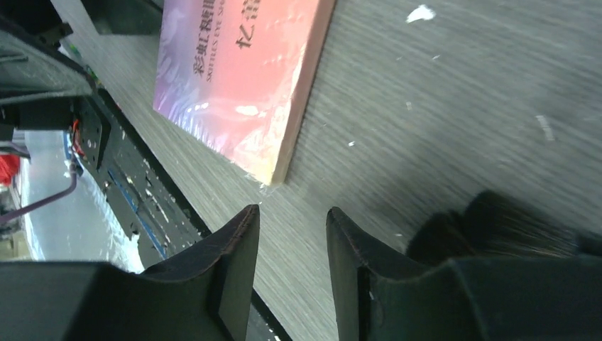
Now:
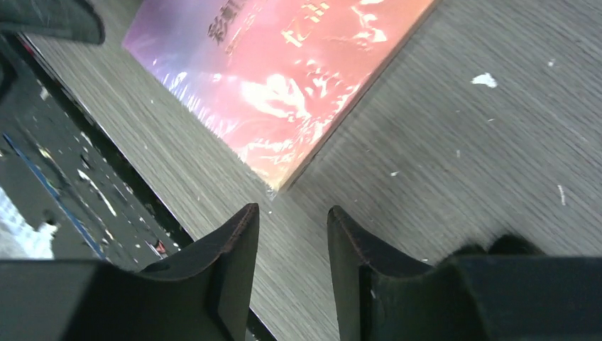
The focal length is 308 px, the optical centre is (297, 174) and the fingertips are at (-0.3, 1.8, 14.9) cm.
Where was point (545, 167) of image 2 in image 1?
[514, 96]
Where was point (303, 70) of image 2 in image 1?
[257, 67]
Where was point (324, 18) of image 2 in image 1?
[261, 14]
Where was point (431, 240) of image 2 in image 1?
[401, 211]
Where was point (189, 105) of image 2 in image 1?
[196, 135]
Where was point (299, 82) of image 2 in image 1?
[258, 80]
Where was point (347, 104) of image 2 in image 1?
[295, 85]
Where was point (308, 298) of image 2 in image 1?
[301, 285]
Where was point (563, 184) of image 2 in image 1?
[544, 113]
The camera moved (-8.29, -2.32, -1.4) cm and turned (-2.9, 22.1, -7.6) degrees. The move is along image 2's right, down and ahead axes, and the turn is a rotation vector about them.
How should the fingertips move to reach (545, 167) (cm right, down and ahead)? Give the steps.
In image 1: (514, 96)
Lens distortion: small
Without the rotation = (514, 96) rotated by (2.9, -22.1, 7.6) degrees = (378, 111)
Disparity in x = 378 − 545 = -167 px
Pixels from centre = 378 − 297 = 81 px
Depth = (focal length × move right − pixels from centre × move ahead) / disparity = (308 × (-8.29) − 81 × (-1.4)) / (-167) = (-2553.32 − (-113.4)) / (-167) = -2439.92 / (-167) = 14.6 cm
Right of the camera = (x − centre x) × depth / focal length = (545 − 297) × 14.6 / 308 = 11.8 cm
Down from the camera = (y − centre y) × depth / focal length = (167 − 174) × 14.6 / 308 = -0.3 cm
Offset = (right, down, depth) − fingertips = (11.8, -0.3, 14.6) − (-0.3, 1.8, 14.9) = (12.1, -2.1, -0.3) cm
Is that point where the fingertips would close? no
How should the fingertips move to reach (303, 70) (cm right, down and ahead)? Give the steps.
In image 1: (257, 67)
Lens distortion: small
Without the rotation = (257, 67) rotated by (2.9, -22.1, 7.6) degrees = (140, 20)
Disparity in x = 140 − 303 = -163 px
Pixels from centre = 140 − 297 = -157 px
Depth = (focal length × move right − pixels from centre × move ahead) / disparity = (308 × (-8.29) − (-157) × (-1.4)) / (-163) = (-2553.32 − 219.8) / (-163) = -2773.12 / (-163) = 17.0 cm
Right of the camera = (x − centre x) × depth / focal length = (303 − 297) × 17.0 / 308 = 0.3 cm
Down from the camera = (y − centre y) × depth / focal length = (70 − 174) × 17.0 / 308 = -5.7 cm
Offset = (right, down, depth) − fingertips = (0.3, -5.7, 17.0) − (-0.3, 1.8, 14.9) = (0.6, -7.5, 2.1) cm
Is that point where the fingertips would close? no
